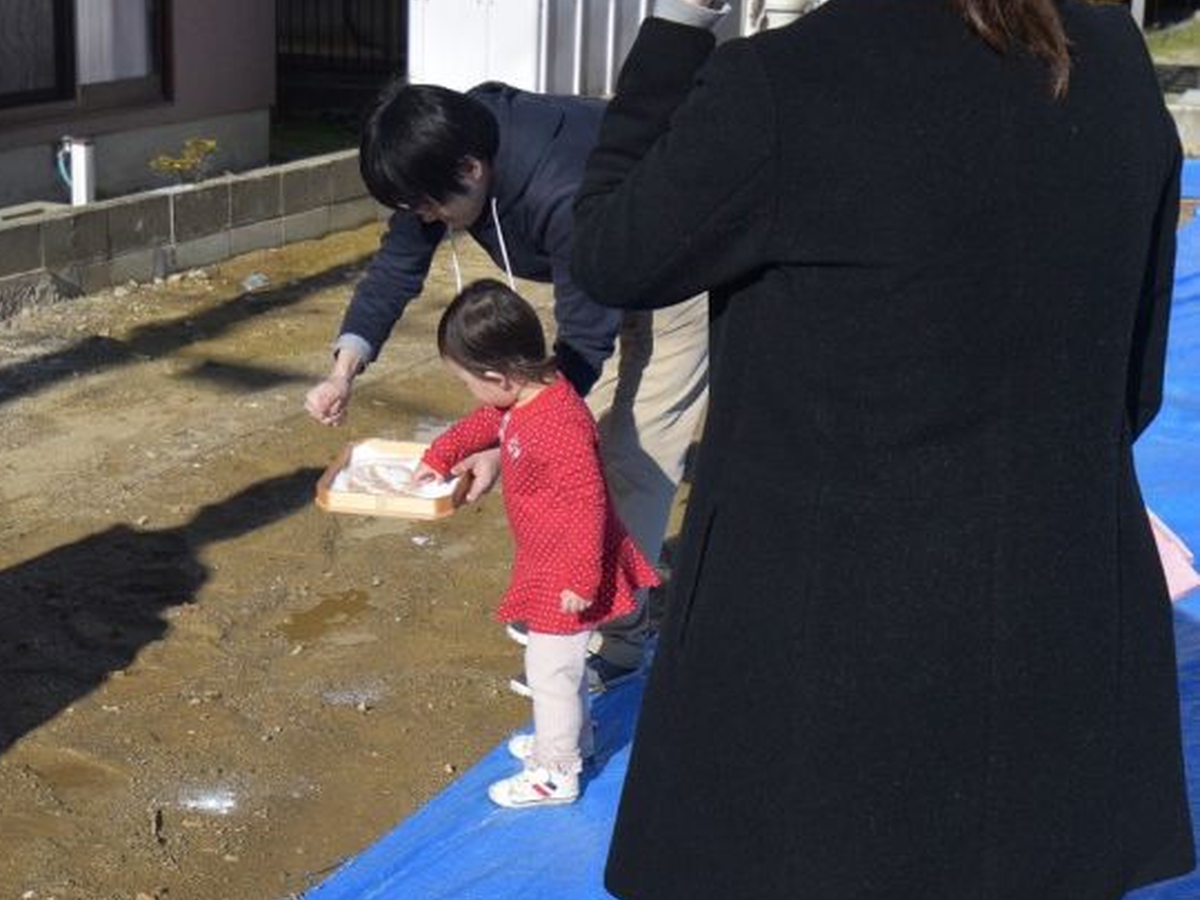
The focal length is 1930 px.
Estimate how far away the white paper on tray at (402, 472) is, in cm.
420.7
